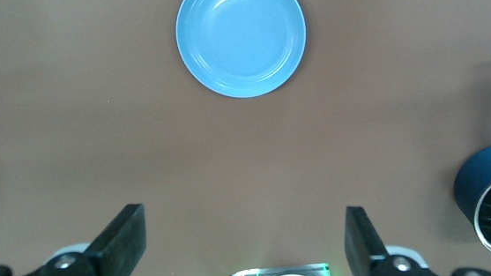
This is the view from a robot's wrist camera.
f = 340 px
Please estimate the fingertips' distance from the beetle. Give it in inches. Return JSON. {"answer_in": null}
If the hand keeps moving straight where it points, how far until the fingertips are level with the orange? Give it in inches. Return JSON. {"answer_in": null}
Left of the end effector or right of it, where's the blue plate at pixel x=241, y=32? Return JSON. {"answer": "left"}
